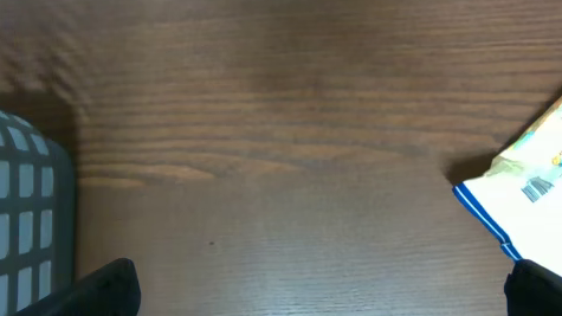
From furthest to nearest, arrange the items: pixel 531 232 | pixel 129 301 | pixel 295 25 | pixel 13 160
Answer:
pixel 295 25, pixel 531 232, pixel 13 160, pixel 129 301

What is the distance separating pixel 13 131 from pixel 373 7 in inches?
11.39

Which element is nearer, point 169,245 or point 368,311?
point 368,311

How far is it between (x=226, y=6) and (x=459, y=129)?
0.758ft

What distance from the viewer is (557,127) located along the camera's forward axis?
0.964 feet

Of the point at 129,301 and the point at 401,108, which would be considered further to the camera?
the point at 401,108

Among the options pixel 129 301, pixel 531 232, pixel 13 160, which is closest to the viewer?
pixel 129 301

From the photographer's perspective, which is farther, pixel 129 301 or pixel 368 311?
pixel 368 311

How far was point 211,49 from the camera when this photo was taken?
34.3 centimetres

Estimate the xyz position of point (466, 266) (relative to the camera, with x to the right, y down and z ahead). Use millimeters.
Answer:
(152, 89, 303)

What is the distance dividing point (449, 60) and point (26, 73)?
0.373m

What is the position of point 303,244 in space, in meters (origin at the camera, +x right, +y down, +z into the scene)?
(0.019, 0.071, 0.320)

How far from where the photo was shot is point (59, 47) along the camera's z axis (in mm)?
359

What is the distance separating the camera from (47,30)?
36.2 cm

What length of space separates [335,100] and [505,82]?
0.148 m

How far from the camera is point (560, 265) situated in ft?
0.936

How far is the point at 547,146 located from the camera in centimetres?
29.3

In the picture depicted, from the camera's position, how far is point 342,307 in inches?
12.30

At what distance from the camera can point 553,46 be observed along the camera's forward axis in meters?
0.309

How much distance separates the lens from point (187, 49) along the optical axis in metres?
0.346

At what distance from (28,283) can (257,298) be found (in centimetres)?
15.7

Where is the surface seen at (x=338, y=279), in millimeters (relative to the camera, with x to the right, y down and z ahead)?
(48, 100, 314)

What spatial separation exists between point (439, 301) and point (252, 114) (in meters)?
0.219
